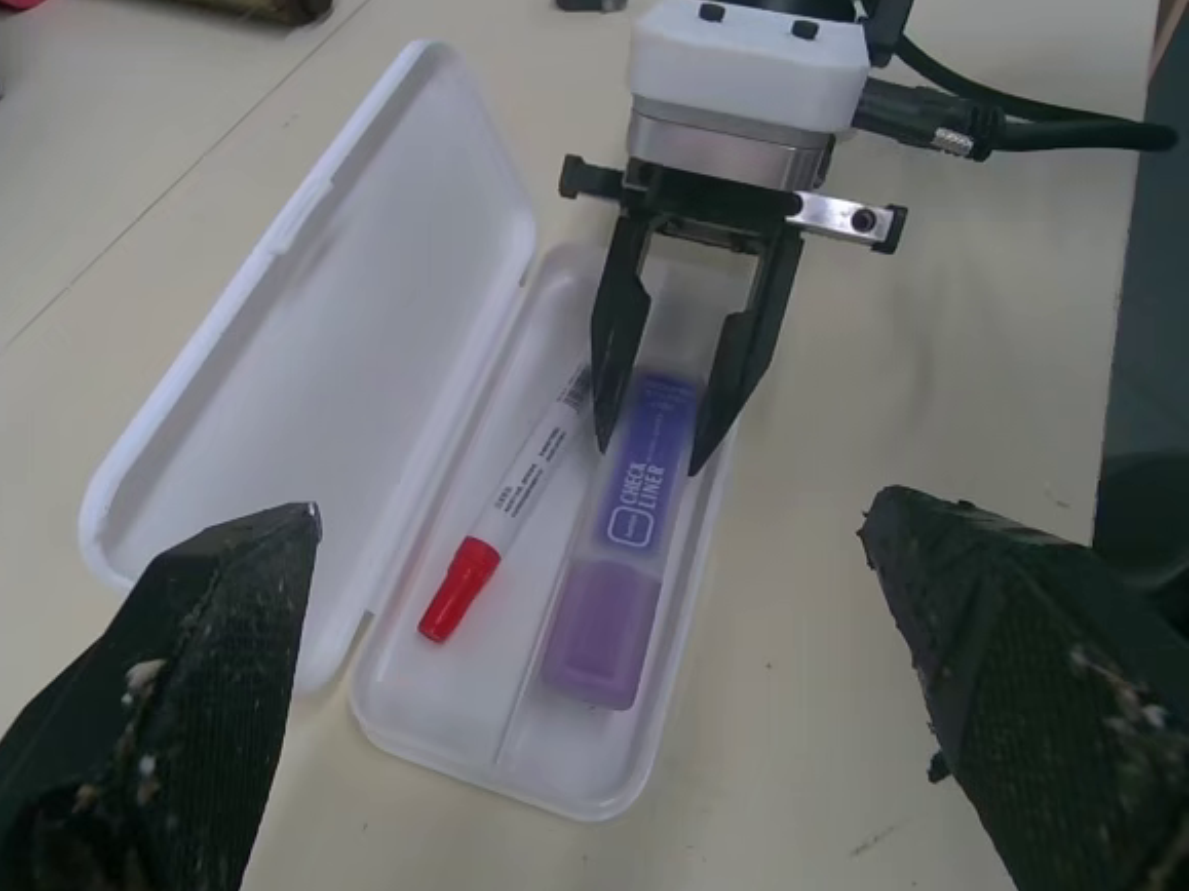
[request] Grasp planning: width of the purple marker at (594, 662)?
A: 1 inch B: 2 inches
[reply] A
